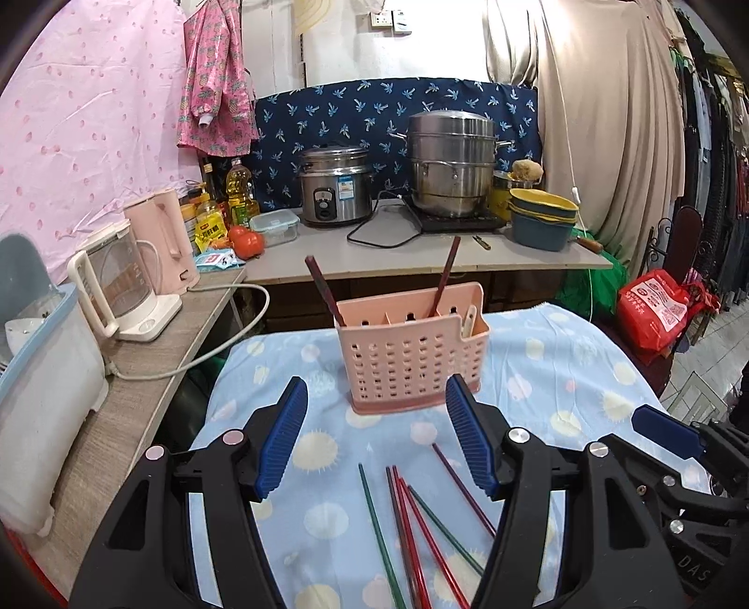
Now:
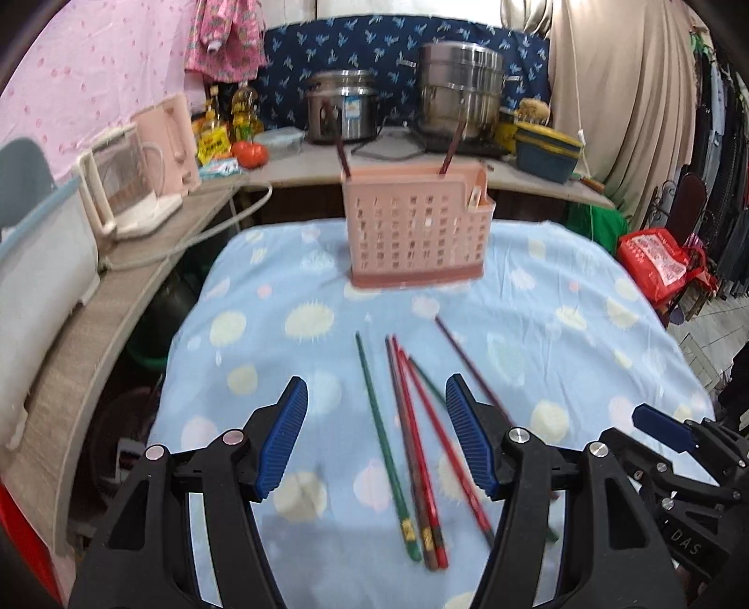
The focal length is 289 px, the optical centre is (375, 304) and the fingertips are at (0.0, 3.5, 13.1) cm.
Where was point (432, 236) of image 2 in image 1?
[428, 368]
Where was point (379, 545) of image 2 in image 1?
out of view
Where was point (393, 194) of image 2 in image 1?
[387, 338]
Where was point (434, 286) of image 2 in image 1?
[432, 407]
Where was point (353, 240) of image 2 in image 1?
[351, 376]
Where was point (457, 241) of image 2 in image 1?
[452, 368]
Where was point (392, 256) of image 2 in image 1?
[390, 388]
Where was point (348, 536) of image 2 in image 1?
out of view
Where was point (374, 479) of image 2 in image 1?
[378, 590]
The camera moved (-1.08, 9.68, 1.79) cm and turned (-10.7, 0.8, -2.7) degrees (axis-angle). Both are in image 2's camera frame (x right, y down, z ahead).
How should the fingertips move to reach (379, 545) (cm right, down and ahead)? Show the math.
In image 1: out of view, so can't triangulate
Estimated depth ≈ 16.3 cm
Right of the camera ≈ 0.4 cm
Down from the camera ≈ 18.5 cm
Offset = (right, down, depth) - fingertips = (0.4, 18.5, 16.3) - (0.0, 3.5, 13.1) = (0.4, 15.0, 3.2) cm
Between the fingers? no
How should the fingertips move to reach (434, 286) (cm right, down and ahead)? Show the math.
In image 1: (432, 407)
Lens distortion: too large to triangulate
Estimated depth ≈ 37.3 cm
Right of the camera ≈ 7.8 cm
Down from the camera ≈ -2.3 cm
Offset = (right, down, depth) - fingertips = (7.8, -2.3, 37.3) - (0.0, 3.5, 13.1) = (7.8, -5.8, 24.2) cm
Between the fingers? no
